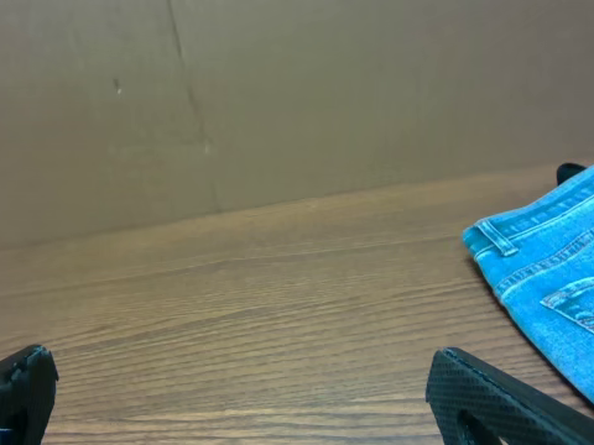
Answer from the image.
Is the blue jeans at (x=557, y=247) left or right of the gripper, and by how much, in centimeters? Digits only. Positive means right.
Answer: 26.9
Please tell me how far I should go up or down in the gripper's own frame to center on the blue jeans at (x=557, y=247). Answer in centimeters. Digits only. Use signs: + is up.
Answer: -9.1
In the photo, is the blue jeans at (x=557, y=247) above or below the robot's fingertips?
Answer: above
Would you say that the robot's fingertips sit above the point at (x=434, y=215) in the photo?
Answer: no
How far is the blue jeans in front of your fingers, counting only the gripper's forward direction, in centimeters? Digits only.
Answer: 23.0
